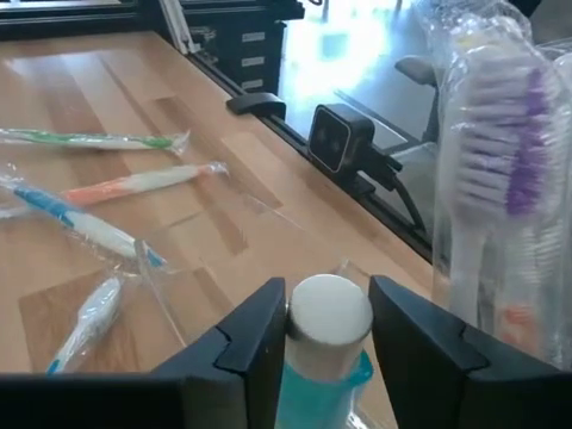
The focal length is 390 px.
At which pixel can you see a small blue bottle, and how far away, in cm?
[325, 358], 9.0 cm

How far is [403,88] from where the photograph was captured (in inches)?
109.15

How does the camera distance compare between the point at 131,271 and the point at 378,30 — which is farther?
the point at 378,30

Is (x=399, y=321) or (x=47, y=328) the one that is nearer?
(x=399, y=321)

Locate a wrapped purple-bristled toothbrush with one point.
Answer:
(508, 179)

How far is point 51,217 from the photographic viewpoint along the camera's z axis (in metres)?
0.264

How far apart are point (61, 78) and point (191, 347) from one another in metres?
0.470

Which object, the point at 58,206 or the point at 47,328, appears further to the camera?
the point at 58,206

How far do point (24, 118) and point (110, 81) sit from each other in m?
0.108

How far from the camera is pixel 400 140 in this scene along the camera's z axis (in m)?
2.159

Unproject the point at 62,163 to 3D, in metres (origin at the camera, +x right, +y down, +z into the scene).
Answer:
(-0.178, -0.040, 0.311)

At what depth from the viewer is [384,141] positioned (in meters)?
2.128

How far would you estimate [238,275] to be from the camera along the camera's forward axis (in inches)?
9.48

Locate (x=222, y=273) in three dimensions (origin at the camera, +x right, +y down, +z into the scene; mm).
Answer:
(-40, 37, 241)

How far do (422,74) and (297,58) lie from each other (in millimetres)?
2478

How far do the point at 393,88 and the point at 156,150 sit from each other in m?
2.711

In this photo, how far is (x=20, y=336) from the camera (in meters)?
0.197

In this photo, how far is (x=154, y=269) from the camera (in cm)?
23.8

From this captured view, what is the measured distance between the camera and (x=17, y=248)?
24.1cm
